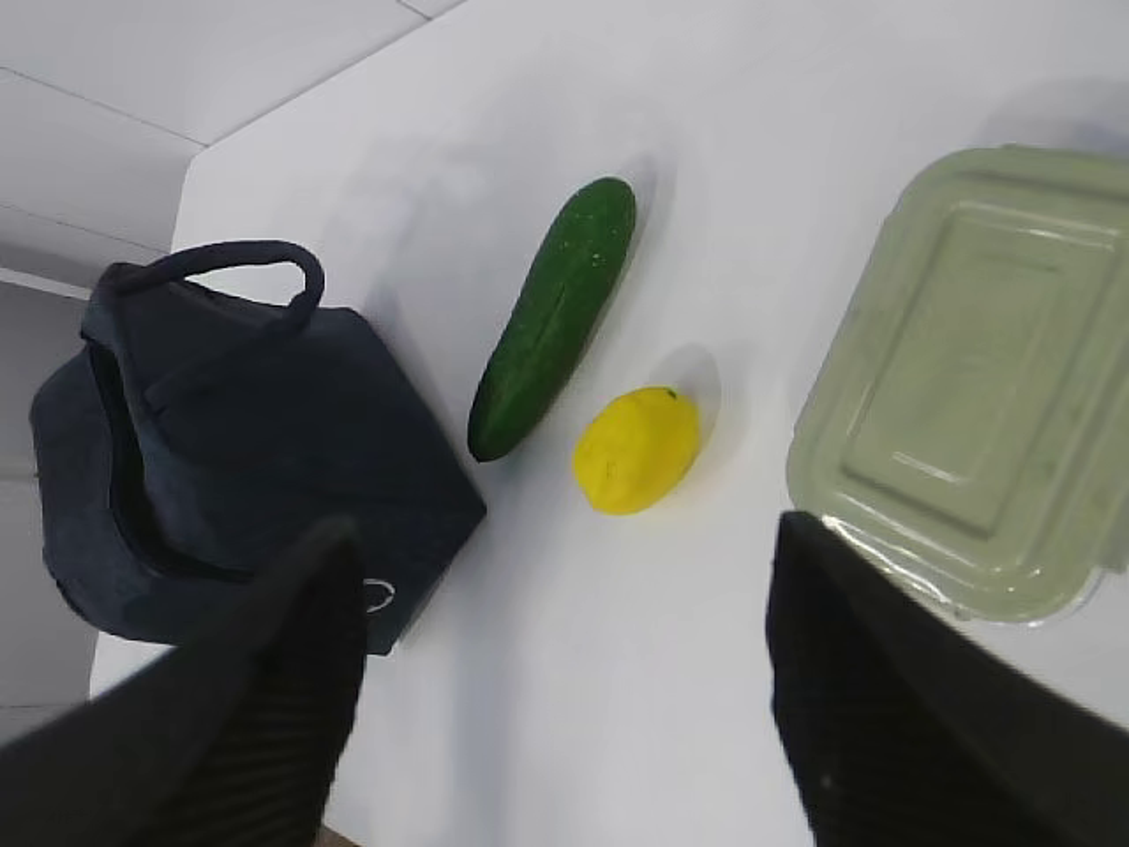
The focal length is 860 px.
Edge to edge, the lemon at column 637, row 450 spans 6.5 cm.
